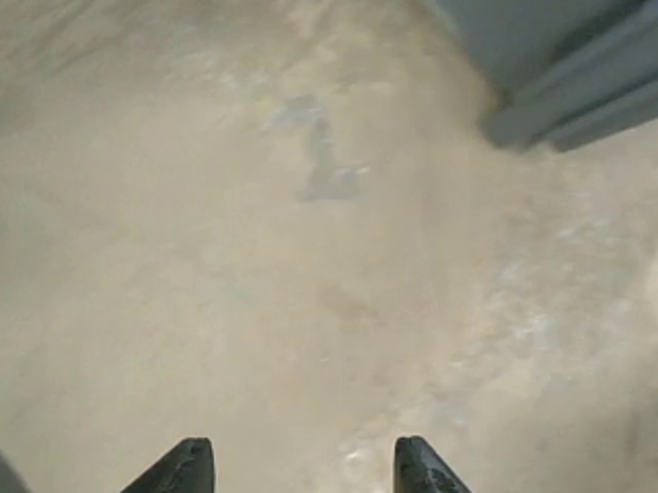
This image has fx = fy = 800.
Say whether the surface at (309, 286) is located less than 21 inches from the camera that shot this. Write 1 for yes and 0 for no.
1

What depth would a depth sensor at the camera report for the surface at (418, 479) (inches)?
4.6 inches.

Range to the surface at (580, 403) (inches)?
16.6 inches.

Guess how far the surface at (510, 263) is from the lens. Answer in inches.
16.5 inches.

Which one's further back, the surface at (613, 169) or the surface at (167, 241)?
The surface at (613, 169).

